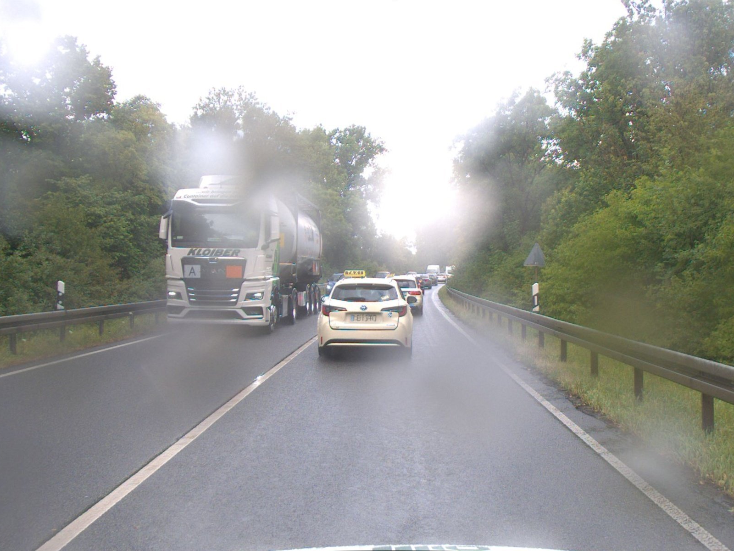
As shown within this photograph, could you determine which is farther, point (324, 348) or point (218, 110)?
point (218, 110)

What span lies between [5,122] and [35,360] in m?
20.8

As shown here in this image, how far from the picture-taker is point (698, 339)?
12.8 m

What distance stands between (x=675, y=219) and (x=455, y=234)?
61.4 metres

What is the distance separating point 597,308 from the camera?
17.8 meters

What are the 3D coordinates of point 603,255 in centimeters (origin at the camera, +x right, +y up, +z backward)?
(571, 46, -1767)

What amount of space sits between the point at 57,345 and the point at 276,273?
6.03m

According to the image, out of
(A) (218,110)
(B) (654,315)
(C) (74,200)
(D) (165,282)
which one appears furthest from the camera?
(A) (218,110)

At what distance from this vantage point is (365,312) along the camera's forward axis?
12754 mm

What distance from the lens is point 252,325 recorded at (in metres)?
18.9

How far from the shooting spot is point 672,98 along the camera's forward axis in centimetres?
2005

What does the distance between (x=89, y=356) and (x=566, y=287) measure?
11.8m

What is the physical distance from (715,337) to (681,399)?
4.77 metres

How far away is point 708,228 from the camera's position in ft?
47.7

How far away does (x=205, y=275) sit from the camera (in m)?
18.8

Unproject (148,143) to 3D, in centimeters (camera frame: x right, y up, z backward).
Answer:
(-874, 502, -2990)

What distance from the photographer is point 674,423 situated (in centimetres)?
693

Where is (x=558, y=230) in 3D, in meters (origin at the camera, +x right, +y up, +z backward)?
(6.36, 1.43, -24.40)

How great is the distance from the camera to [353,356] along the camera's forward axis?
1408 cm

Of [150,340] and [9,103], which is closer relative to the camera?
[150,340]

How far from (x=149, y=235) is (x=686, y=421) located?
28.0 meters

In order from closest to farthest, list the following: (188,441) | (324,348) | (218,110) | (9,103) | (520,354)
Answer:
(188,441), (324,348), (520,354), (9,103), (218,110)

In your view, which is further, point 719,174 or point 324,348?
point 719,174
